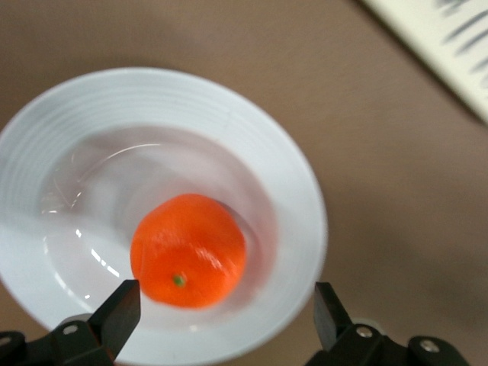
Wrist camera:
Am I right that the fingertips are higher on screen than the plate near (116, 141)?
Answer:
No.
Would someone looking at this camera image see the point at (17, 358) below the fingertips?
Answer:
Yes.
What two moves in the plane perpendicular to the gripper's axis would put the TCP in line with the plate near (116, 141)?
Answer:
It's 7.2 cm left and 8.8 cm up.
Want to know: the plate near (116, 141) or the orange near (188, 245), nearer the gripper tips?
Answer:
The orange is closer.
